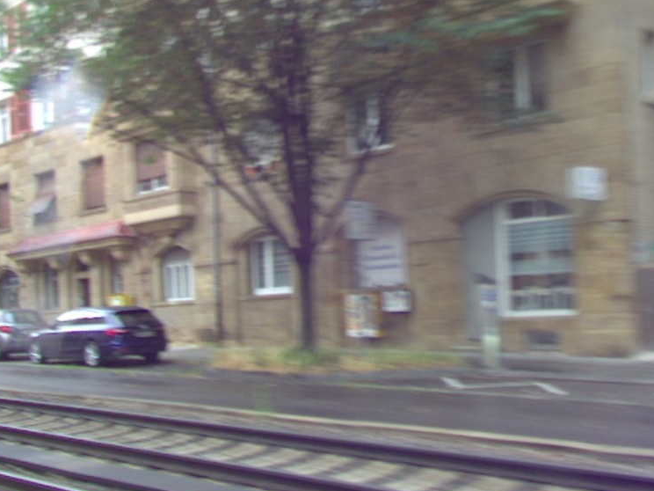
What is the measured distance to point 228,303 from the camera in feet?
82.7

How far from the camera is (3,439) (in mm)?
10717

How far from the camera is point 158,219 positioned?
87.8 ft

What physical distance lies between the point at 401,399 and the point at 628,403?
3502 mm

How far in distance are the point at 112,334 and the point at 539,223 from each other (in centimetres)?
1027

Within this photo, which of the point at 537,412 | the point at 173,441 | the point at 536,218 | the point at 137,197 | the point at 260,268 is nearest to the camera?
the point at 173,441

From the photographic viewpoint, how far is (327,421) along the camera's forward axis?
1128 centimetres

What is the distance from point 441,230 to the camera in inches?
776

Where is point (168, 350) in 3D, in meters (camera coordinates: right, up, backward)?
(-3.87, -2.53, -21.85)

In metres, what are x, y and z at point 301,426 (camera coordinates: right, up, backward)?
(-0.28, -2.08, -10.30)

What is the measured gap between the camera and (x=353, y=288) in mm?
22154

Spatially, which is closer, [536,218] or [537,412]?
[537,412]

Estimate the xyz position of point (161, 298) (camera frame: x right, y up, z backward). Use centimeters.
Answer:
(-517, -166, -2818)

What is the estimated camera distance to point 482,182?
748 inches

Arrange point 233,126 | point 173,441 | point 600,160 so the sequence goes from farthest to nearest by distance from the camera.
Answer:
1. point 233,126
2. point 600,160
3. point 173,441

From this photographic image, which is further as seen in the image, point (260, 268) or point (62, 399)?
point (260, 268)

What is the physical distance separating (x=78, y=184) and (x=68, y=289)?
141 inches

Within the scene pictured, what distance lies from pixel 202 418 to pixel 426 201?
9779 millimetres

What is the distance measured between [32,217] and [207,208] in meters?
10.2

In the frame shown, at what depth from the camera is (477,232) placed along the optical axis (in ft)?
63.4

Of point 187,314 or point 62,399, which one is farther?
point 187,314

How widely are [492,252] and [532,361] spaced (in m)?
2.71

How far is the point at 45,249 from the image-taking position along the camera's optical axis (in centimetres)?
3208
